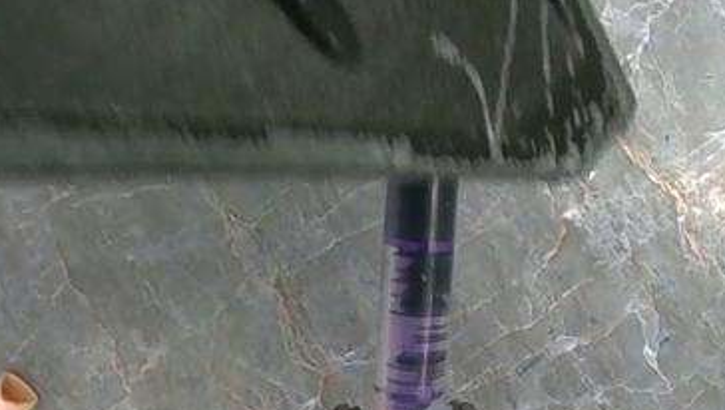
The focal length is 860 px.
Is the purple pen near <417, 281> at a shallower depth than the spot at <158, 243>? yes
